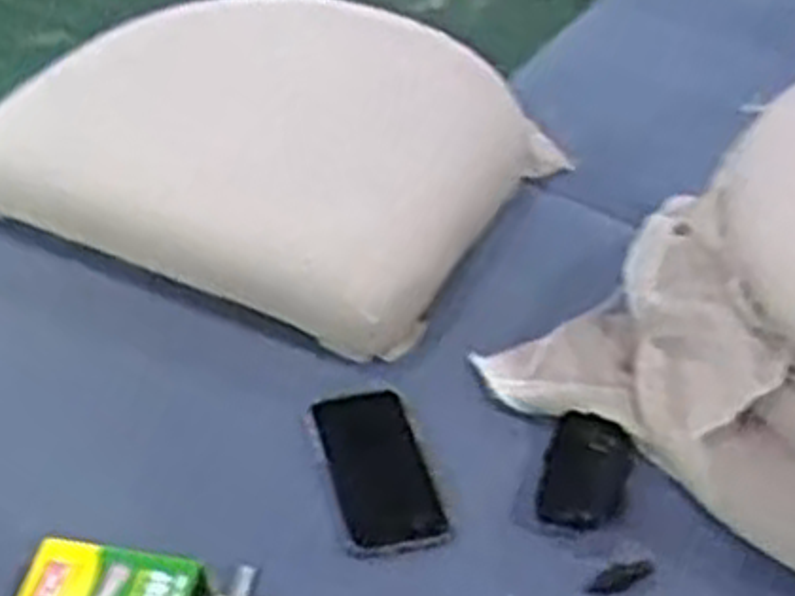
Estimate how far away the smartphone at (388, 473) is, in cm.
101.7
